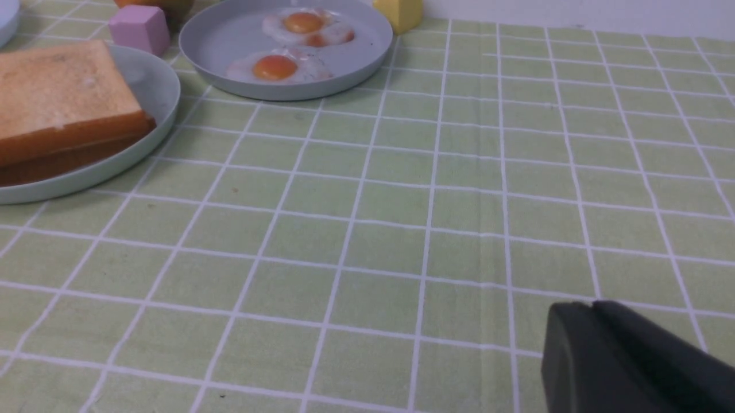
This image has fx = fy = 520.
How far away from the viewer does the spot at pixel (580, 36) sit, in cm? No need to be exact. 51 centimetres
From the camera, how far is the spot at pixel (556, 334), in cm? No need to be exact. 10 centimetres
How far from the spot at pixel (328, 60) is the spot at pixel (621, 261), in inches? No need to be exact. 11 inches
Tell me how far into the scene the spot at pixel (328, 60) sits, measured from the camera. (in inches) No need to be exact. 18 inches
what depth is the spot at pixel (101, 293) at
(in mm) 279 millimetres
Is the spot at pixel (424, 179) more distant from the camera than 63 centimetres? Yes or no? no
